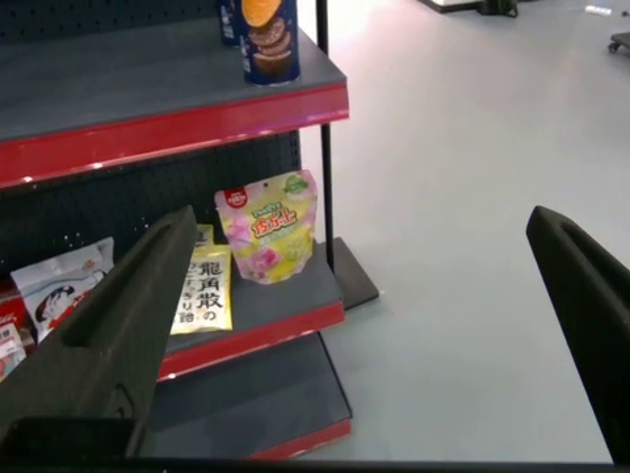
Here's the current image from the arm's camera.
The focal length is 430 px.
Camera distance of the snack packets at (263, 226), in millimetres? 750
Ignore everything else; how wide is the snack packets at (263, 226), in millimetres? 161
